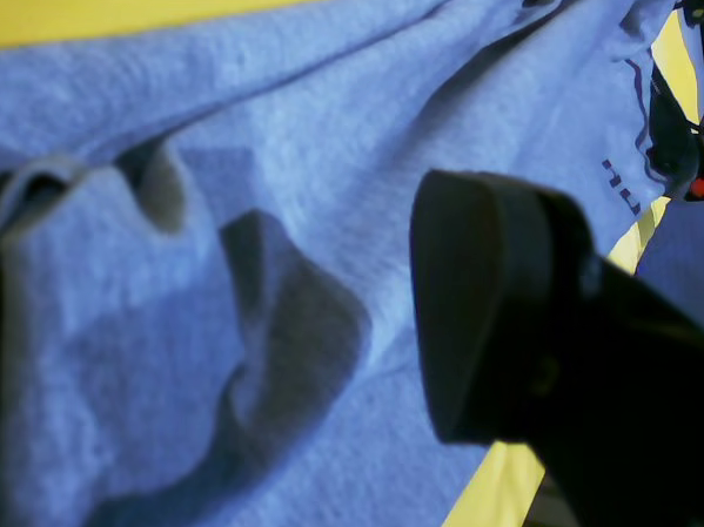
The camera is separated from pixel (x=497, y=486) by 11.0 inches.
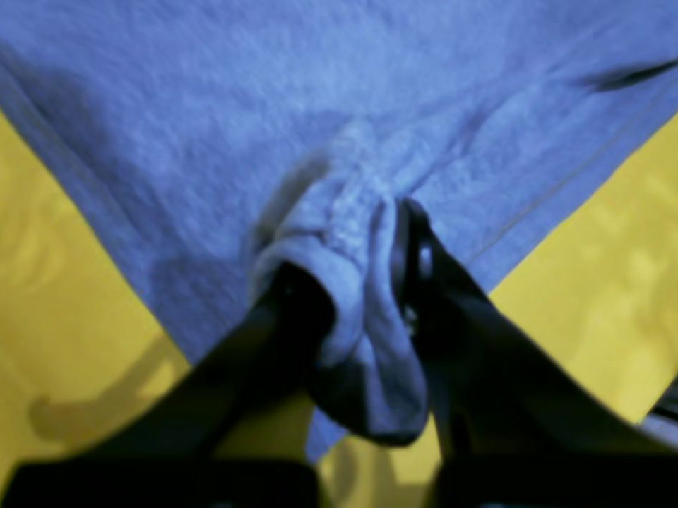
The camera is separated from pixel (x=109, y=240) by 7.0 inches.
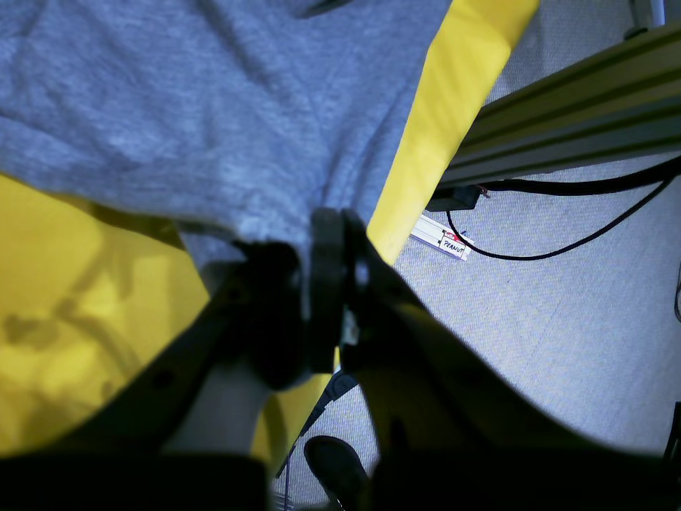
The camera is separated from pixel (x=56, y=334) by 7.6 inches.
